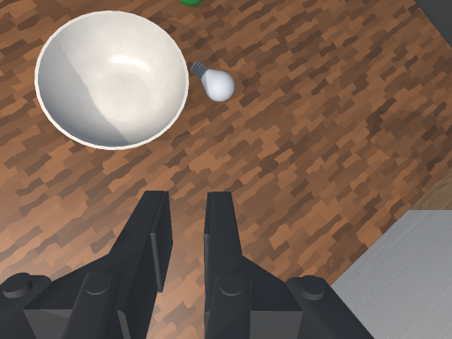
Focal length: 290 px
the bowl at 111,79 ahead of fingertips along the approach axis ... 27.1 centimeters
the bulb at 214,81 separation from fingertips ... 25.8 centimeters
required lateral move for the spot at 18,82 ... Left
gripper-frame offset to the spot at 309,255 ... 11.3 centimeters to the right, then 19.7 centimeters down, then 18.3 centimeters forward
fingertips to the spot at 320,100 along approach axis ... 30.2 centimeters
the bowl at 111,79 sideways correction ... 11.9 centimeters to the left
